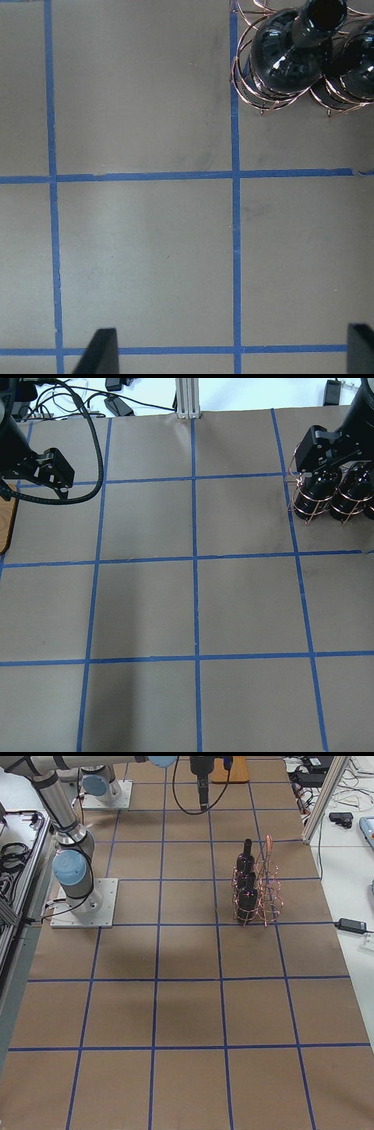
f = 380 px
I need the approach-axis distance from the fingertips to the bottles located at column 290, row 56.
I'd say 16.2 centimeters.
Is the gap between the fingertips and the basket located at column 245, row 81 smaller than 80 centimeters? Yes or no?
yes
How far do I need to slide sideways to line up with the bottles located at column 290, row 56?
About 6.0 centimeters to the right, I think.
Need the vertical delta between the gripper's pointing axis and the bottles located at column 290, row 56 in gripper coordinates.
Just 15.8 centimeters up.
